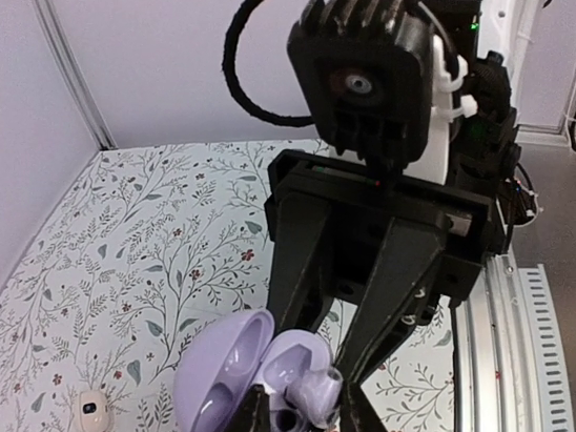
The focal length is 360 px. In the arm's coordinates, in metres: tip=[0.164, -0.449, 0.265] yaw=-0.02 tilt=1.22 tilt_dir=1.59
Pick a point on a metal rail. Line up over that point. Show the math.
Metal rail: pixel (517, 368)
Spot straight below the gripper: (305, 397)
Gap right in the picture ≈ 0.199 m
Gap up in the picture ≈ 0.074 m
Picture right, in the arm's axes = (cos(yaw), sin(yaw)) = (cos(-0.02), sin(-0.02)) = (1.000, -0.020)
Picture up, in the arm's axes = (-sin(yaw), cos(yaw)) = (0.020, 1.000)
Move = gap right · picture right + gap up · picture up = 0.199 · (1.000, -0.020) + 0.074 · (0.020, 1.000) = (0.200, 0.070) m
Goal = tip + move = (0.164, -0.449) + (0.200, 0.070) = (0.364, -0.379) m
Length of the move = √(0.200² + 0.070²) = 0.212 m
Lined up before the move (within 0.02 m)? 0.212 ≥ 0.02, so no
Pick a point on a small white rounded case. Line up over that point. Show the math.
Small white rounded case: pixel (94, 412)
Spot straight below the gripper: (305, 397)
Gap right in the picture ≈ -0.258 m
Gap up in the picture ≈ 0.033 m (as if seen from straight overhead; perspective puts the point's pixel below the landing spot)
Picture right, in the arm's axes = (cos(yaw), sin(yaw)) = (cos(-0.02), sin(-0.02)) = (1.000, -0.020)
Picture up, in the arm's axes = (-sin(yaw), cos(yaw)) = (0.020, 1.000)
Move = gap right · picture right + gap up · picture up = -0.258 · (1.000, -0.020) + 0.033 · (0.020, 1.000) = (-0.257, 0.038) m
Goal = tip + move = (0.164, -0.449) + (-0.257, 0.038) = (-0.093, -0.411) m
Length of the move = √((-0.257)² + 0.038²) = 0.260 m
Lined up before the move (within 0.02 m)? 0.260 ≥ 0.02, so no
